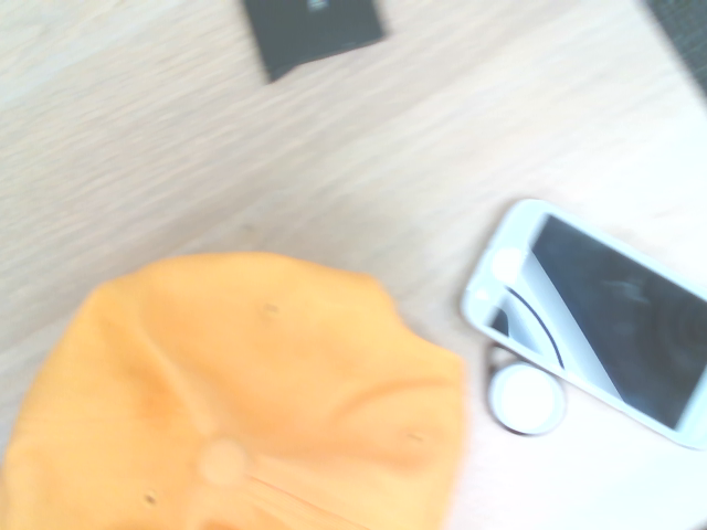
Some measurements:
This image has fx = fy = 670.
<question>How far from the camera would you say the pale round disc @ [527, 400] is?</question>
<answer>I'd say 12.3 in.</answer>
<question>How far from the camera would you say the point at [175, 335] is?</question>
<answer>I'd say 10.5 in.</answer>
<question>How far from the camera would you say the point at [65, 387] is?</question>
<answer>I'd say 10.4 in.</answer>
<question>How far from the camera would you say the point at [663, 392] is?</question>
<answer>I'd say 12.1 in.</answer>
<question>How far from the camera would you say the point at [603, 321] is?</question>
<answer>I'd say 12.1 in.</answer>
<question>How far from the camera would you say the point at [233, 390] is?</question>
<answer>I'd say 10.5 in.</answer>
